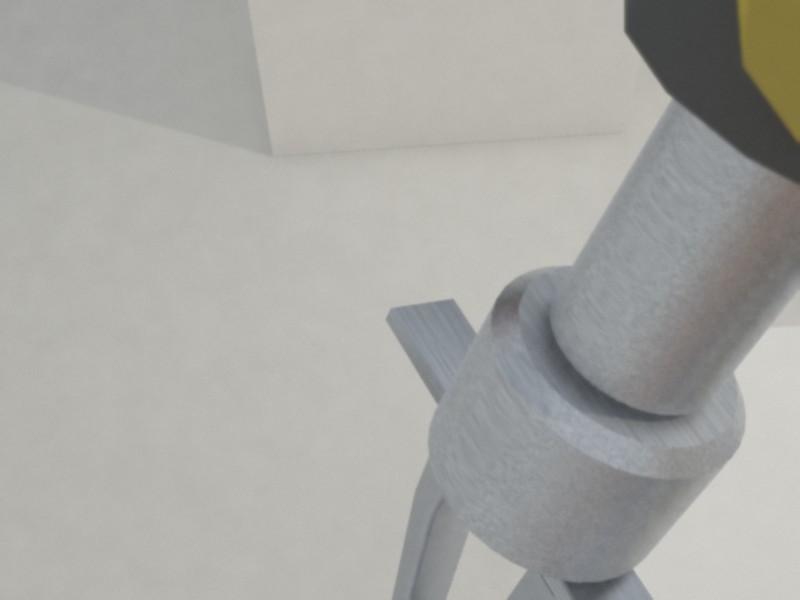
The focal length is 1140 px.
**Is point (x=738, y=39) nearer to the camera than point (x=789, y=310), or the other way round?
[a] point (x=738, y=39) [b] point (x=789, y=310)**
[a] point (x=738, y=39)

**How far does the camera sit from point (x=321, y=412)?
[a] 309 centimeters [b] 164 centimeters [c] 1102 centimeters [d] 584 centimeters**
[b] 164 centimeters

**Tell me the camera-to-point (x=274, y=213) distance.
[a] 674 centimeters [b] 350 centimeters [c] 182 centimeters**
[c] 182 centimeters

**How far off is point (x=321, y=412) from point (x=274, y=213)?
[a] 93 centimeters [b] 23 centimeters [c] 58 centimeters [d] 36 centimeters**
[d] 36 centimeters

